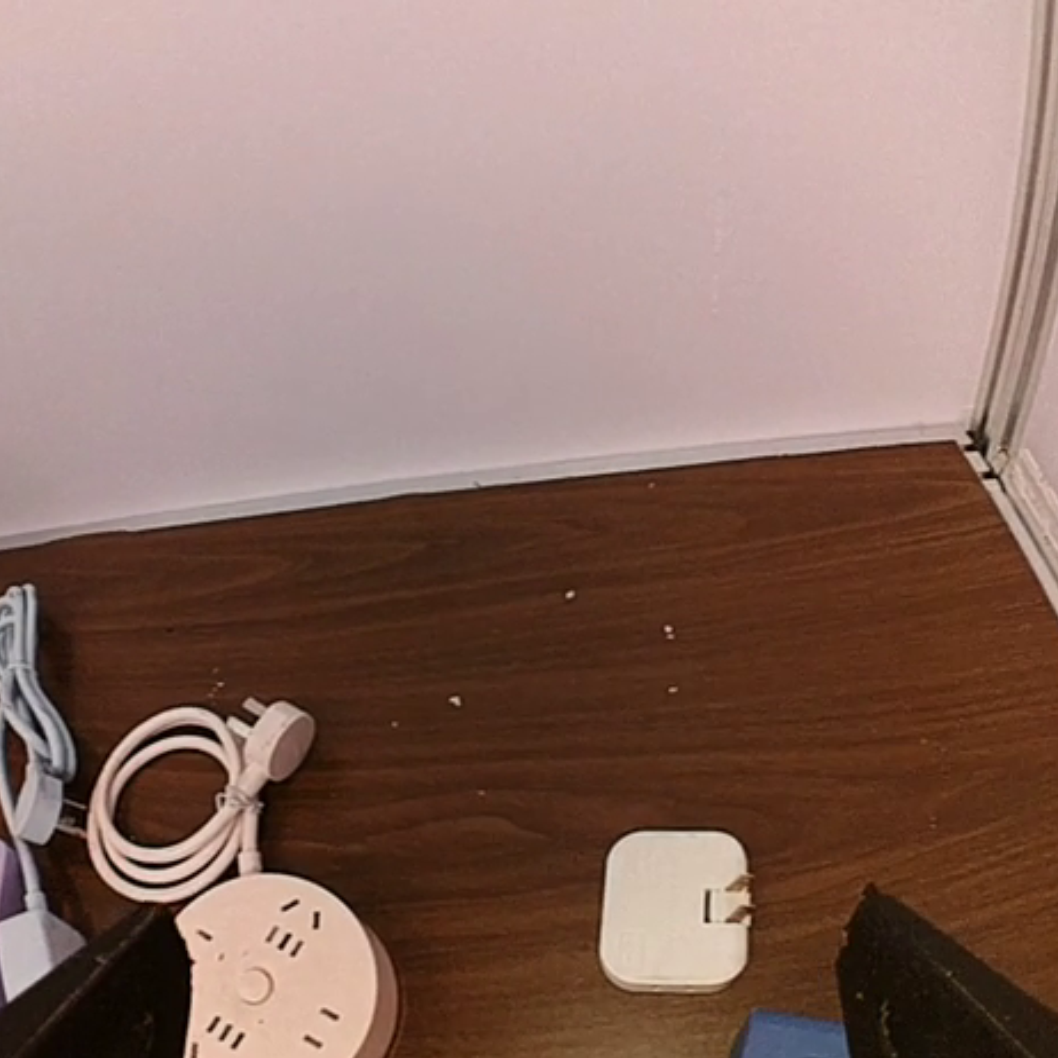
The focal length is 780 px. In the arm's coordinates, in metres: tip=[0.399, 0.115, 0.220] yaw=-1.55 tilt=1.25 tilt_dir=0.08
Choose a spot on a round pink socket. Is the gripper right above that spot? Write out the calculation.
Round pink socket: pixel (275, 995)
Where the gripper would land: below the image
Gap right in the image ~ -0.123 m
Gap up in the image ~ 0.041 m
Image right, in the arm's axes = (cos(yaw), sin(yaw)) = (cos(-1.55), sin(-1.55)) = (0.021, -1.000)
Image up, in the arm's axes = (-sin(yaw), cos(yaw)) = (1.000, 0.021)
Move = gap right * image right + gap up * image up = -0.123 * (0.021, -1.000) + 0.041 * (1.000, 0.021) = (0.038, 0.124) m
Goal = tip + move = (0.399, 0.115) + (0.038, 0.124) = (0.437, 0.239) m
Length of the move = sqrt(0.038**2 + 0.124**2) = 0.130 m
Lined up (within 0.02 m)? 0.130 >= 0.02, so no
